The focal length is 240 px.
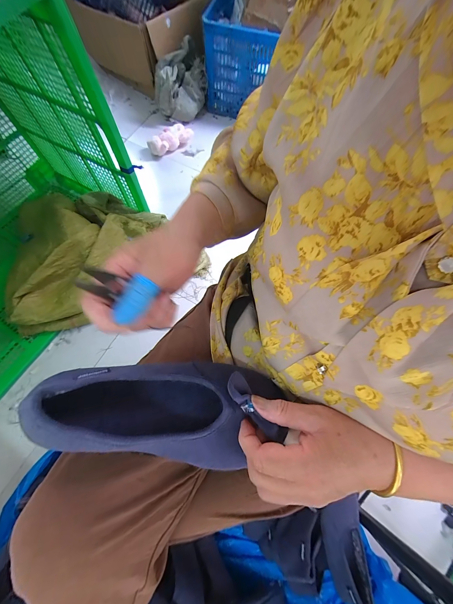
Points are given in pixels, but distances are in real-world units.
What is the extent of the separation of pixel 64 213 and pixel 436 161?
3.266 ft

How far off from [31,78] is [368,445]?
1111 millimetres

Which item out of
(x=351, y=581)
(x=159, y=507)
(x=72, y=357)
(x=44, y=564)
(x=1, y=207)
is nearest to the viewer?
(x=44, y=564)

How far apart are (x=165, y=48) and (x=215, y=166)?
1587mm

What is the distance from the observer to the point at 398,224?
167 millimetres

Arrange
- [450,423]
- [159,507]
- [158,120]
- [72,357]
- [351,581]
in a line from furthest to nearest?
[158,120]
[72,357]
[351,581]
[159,507]
[450,423]

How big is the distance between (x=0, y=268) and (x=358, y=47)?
1.31 meters

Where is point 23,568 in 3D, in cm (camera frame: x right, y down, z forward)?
(-16.8, 22.1, 19.5)

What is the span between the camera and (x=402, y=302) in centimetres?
15.5

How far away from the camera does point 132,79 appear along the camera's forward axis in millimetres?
1360

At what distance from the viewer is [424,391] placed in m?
0.15

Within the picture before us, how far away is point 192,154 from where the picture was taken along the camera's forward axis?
1.25m

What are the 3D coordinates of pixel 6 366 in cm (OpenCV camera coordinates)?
(-76.0, 22.2, 81.6)

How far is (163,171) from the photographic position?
46.83 inches

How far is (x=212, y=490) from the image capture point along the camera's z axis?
28.9 cm

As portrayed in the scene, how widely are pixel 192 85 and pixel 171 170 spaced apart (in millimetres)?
441

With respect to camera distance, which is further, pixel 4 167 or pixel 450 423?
pixel 4 167

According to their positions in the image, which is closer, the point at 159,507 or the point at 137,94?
the point at 159,507

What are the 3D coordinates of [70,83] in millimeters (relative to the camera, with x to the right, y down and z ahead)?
(-392, -551, 595)

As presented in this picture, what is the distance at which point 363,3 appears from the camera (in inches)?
6.12

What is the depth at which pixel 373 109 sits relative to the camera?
0.16 metres

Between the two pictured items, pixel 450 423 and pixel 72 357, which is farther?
pixel 72 357

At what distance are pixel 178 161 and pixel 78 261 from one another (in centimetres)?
74.9
